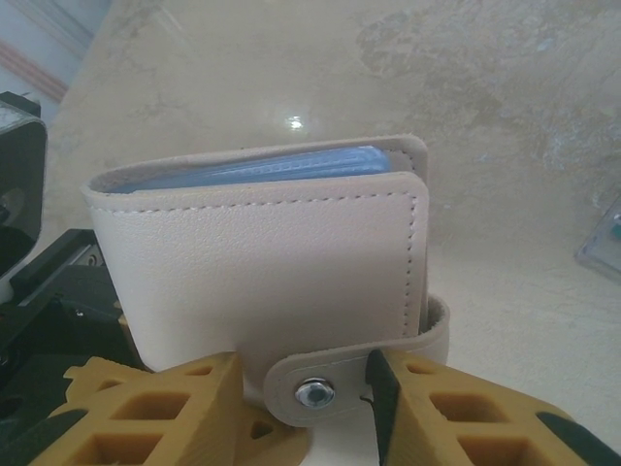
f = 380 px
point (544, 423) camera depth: 6 cm
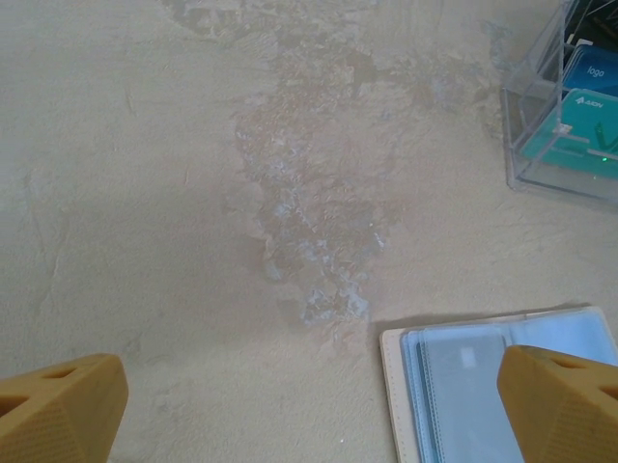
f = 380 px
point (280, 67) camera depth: 27 cm
